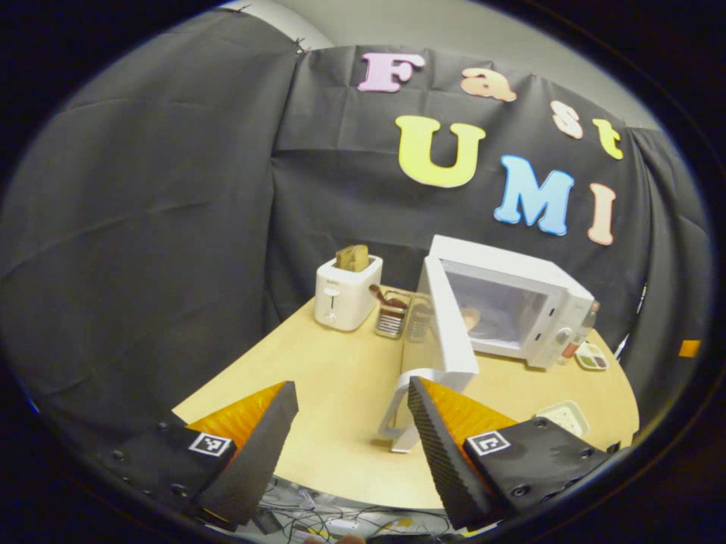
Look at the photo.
Where in the image do you see the door, and how far from the camera (in centimetres)? If it isn't there, say "n/a".
448,324, 27 cm
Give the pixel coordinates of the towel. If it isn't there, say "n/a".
n/a
